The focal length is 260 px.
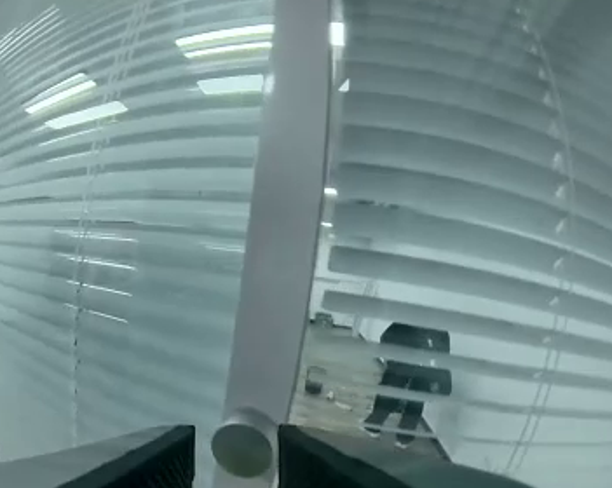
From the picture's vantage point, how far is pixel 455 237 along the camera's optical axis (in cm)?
12.7

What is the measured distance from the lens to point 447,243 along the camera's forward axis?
0.127 metres

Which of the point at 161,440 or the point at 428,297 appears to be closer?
the point at 161,440

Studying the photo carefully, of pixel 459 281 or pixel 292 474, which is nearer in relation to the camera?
pixel 292 474

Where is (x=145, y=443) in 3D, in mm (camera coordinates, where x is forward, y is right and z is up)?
(58, -49, -63)

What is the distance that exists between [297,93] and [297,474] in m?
0.159

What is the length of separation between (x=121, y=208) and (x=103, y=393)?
14.5cm

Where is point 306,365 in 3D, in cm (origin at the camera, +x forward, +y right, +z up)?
(12.4, 0.2, -6.0)

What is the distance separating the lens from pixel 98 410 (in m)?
0.139

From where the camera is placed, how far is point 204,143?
15.7 cm

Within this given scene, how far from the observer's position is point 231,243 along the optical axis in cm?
14.8

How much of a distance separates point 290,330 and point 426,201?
3.47 inches

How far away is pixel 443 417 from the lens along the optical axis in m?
0.120

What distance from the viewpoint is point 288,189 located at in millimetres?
114

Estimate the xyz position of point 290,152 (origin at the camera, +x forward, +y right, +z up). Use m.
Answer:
(0.116, -0.006, 0.040)

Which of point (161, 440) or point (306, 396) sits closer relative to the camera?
point (161, 440)

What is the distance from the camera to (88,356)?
0.145 meters

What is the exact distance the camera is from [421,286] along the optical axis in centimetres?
12.9

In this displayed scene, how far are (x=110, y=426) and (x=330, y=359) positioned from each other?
18.4 centimetres

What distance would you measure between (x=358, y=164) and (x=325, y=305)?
0.230 feet

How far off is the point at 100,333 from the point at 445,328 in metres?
0.224
